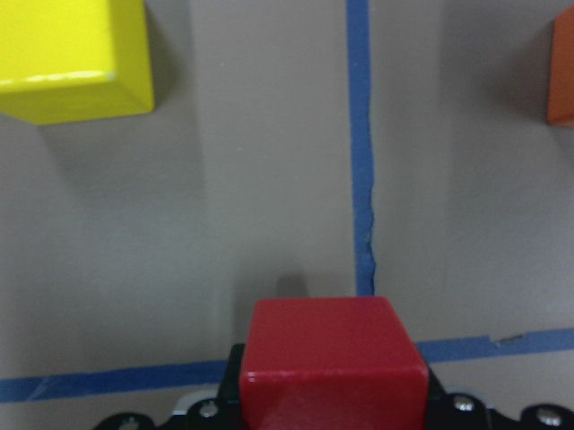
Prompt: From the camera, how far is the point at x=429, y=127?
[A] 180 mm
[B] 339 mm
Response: A

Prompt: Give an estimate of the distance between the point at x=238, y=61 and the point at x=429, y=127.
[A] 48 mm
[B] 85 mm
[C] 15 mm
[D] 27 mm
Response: B

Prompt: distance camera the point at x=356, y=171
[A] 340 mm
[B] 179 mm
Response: B

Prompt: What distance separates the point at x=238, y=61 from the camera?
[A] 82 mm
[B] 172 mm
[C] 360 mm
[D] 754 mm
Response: B

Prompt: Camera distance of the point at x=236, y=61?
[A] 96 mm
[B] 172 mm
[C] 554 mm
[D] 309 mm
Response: B

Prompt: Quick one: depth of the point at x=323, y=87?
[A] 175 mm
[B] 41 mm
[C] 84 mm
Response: A

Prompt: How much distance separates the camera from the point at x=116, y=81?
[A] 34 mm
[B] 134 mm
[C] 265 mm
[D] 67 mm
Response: B

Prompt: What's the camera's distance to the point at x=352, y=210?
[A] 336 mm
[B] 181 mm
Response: B

